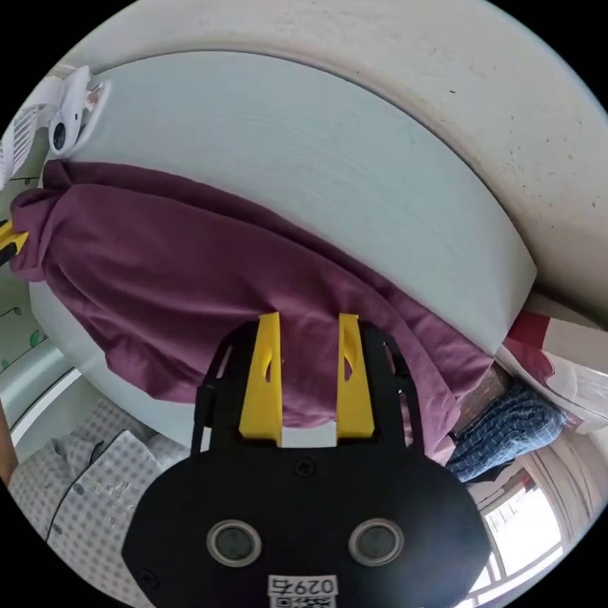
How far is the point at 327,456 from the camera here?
0.04 meters

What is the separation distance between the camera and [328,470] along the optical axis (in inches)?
1.62

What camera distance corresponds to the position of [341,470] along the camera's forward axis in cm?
4.1

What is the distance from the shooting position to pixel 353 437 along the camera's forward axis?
5.7 centimetres

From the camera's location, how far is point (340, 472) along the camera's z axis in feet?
0.13
